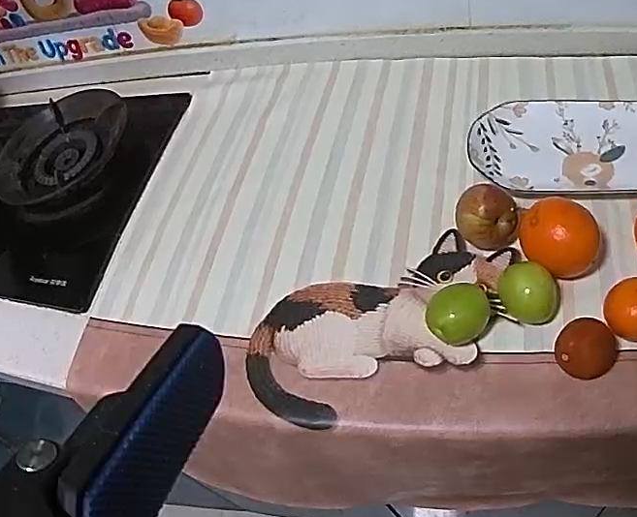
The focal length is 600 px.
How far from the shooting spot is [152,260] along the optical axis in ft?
2.365

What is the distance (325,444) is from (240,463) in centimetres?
13.7

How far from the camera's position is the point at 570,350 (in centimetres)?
47.9

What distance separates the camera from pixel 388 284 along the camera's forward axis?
621 millimetres

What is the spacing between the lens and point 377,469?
0.584 metres

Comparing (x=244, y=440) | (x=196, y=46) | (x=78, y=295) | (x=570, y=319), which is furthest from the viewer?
(x=196, y=46)

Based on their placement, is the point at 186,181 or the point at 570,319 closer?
the point at 570,319

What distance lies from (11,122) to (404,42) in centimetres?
74.3

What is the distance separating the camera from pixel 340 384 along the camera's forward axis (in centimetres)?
56.5

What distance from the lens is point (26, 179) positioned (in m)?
0.845

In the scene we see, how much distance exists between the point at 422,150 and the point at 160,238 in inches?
13.77

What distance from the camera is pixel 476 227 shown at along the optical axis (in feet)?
1.919

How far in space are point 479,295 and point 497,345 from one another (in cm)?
5.2

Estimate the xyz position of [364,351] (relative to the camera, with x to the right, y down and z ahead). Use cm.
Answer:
(4.2, 9.2, 58.1)

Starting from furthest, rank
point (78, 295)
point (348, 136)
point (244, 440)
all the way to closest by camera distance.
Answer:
1. point (348, 136)
2. point (78, 295)
3. point (244, 440)

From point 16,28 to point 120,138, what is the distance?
400mm

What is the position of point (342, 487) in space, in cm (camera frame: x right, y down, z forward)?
(1.6, 26.1, 64.5)

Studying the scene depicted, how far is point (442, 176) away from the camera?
69.2cm

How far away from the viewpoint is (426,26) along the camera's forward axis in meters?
0.809

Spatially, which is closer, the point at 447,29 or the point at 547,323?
the point at 547,323

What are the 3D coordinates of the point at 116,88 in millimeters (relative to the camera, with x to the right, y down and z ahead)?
(-368, -280, 985)

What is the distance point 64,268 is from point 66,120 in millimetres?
296

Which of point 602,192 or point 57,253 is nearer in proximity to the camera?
point 602,192
